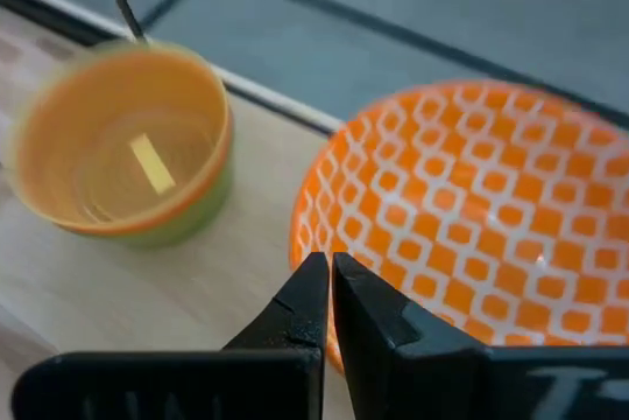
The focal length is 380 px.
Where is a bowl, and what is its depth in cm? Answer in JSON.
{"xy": [119, 168], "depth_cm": 23.8}
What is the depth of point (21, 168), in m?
0.196
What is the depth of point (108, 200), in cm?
23.0
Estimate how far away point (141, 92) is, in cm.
23.6
